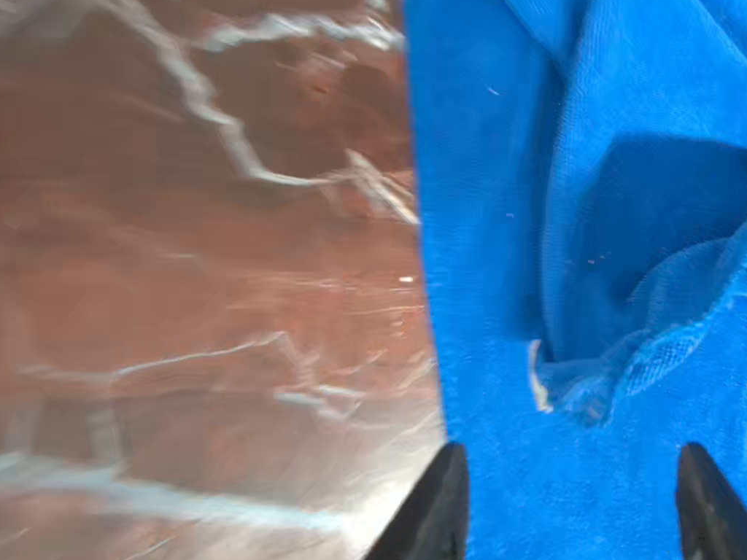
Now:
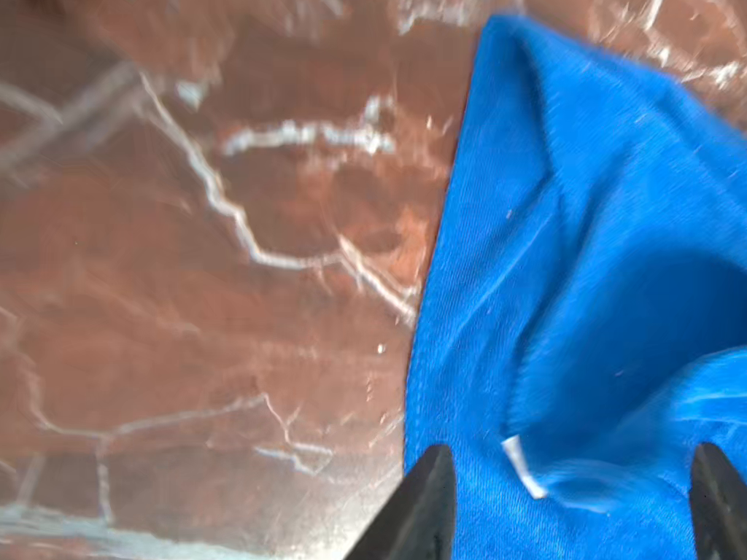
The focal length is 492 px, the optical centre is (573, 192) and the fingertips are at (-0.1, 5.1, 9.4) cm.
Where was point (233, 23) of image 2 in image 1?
out of view
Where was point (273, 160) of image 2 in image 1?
[266, 59]
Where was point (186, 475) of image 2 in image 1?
[199, 422]
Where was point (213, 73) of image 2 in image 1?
out of view
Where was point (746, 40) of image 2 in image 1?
out of view
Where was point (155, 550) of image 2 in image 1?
[173, 502]
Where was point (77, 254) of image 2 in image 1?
[47, 171]
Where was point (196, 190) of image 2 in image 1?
[178, 96]
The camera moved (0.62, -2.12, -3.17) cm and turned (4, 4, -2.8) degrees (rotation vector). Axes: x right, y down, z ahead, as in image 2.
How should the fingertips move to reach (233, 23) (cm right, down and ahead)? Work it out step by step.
Same point in image 1: out of view, so can't triangulate
Depth by eye ≈ 17.0 cm
Right of the camera ≈ -11.8 cm
Down from the camera ≈ -5.5 cm
From the fingertips = (right, down, depth) - fingertips = (-11.8, -5.5, 17.0) - (-0.1, 5.1, 9.4) = (-11.7, -10.6, 7.6) cm
Is that point where the fingertips would close? no
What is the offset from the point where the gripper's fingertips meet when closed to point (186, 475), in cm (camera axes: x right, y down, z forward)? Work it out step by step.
Same point in image 1: (199, 422)
Lens distortion: small
Without the rotation = (199, 422) rotated by (-4, -4, 2.8) degrees = (113, 460)
Parallax in x = 113 - 186 = -73 px
Pixels from centre = 113 - 573 = -460 px
Depth = (focal length * move right - pixels from centre * move ahead) / parallax = (492 * 0.62 - (-460) * (-3.17)) / (-73) = (305.04 - 1458.2) / (-73) = -1153.16 / (-73) = 15.8 cm
Right of the camera ≈ -12.5 cm
Down from the camera ≈ 8.5 cm
From the fingertips = (right, down, depth) - fingertips = (-12.5, 8.5, 15.8) - (-0.1, 5.1, 9.4) = (-12.4, 3.4, 6.4) cm
Is that point where the fingertips would close? no
